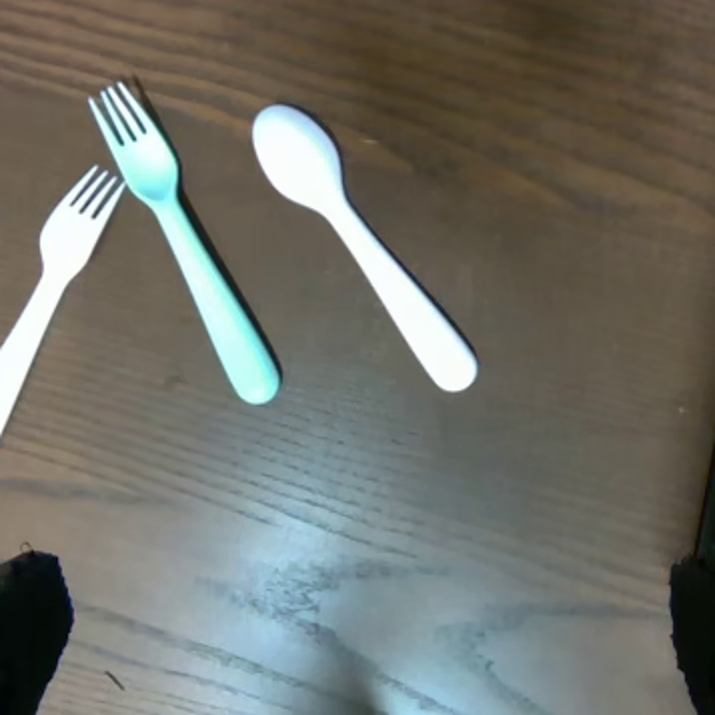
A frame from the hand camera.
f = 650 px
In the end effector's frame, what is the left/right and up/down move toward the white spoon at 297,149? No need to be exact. left 30 mm, up 27 mm
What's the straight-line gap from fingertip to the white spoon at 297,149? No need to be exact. 247 mm
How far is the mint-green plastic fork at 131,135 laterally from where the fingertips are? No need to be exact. left 109 mm
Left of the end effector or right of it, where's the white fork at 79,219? left
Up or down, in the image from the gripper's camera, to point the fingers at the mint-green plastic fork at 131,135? up
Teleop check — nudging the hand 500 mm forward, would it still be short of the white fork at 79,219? no
